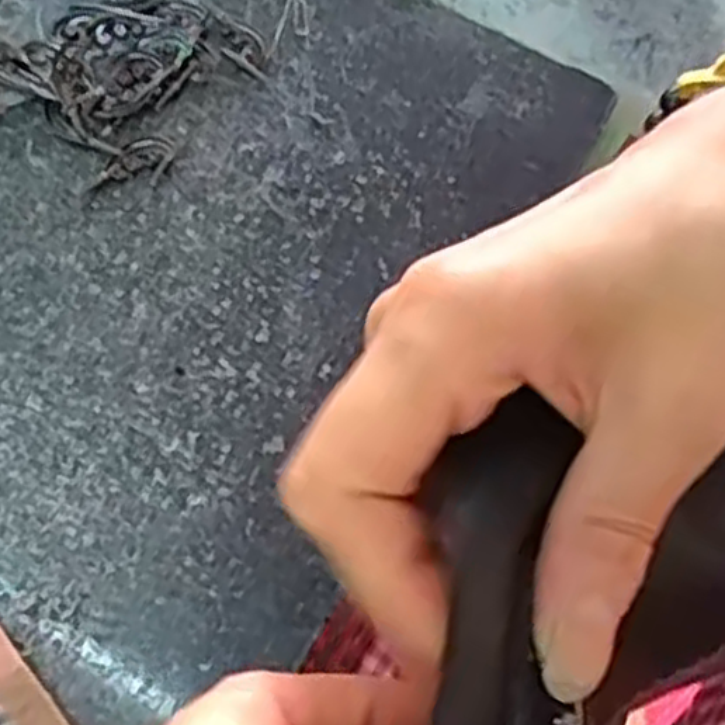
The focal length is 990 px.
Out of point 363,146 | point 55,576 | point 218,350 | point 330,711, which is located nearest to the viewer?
point 330,711

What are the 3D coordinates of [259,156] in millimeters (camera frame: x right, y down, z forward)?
(-43, -85, 405)

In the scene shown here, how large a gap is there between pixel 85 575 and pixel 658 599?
19.3 centimetres

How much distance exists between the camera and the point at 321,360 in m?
0.375

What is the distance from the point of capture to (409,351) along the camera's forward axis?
0.556 feet

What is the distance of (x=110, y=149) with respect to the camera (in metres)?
0.395

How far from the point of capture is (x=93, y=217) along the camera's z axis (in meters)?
0.386

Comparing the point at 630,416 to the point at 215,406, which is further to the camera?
the point at 215,406

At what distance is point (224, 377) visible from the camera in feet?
1.208

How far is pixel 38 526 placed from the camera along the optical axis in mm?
340

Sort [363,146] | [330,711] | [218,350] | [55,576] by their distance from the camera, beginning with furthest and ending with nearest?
[363,146] → [218,350] → [55,576] → [330,711]

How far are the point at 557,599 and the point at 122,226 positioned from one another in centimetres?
25.8

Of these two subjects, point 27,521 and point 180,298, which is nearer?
point 27,521

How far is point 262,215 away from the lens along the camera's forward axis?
0.395 metres

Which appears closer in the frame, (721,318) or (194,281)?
(721,318)

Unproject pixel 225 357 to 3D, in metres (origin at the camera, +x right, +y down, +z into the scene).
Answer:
(-0.052, -0.002, 0.372)

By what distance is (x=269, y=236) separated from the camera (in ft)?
1.286

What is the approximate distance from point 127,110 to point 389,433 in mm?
281

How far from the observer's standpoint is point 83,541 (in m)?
0.340

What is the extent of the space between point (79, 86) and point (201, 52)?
0.177ft

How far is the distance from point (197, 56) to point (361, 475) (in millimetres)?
298

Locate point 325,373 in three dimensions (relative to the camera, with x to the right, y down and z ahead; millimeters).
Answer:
(-14, 4, 374)
